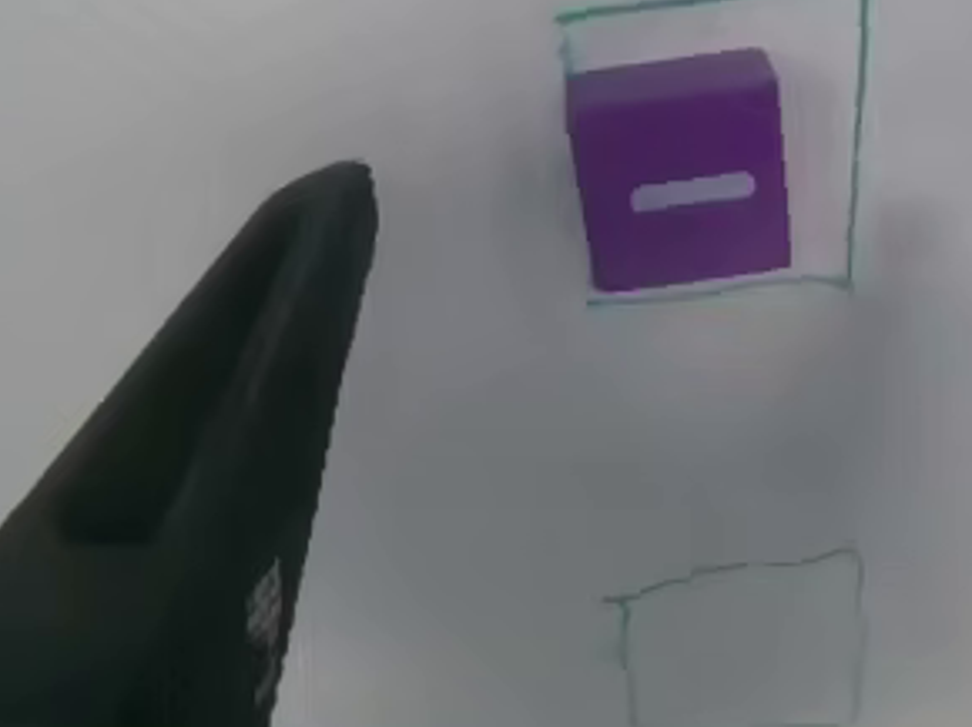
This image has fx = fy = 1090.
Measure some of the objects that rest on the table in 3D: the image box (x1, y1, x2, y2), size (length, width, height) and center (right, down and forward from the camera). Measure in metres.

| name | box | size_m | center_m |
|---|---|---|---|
| purple cube | [566, 47, 791, 291] | [0.030, 0.029, 0.018] | [0.028, -0.030, 0.156] |

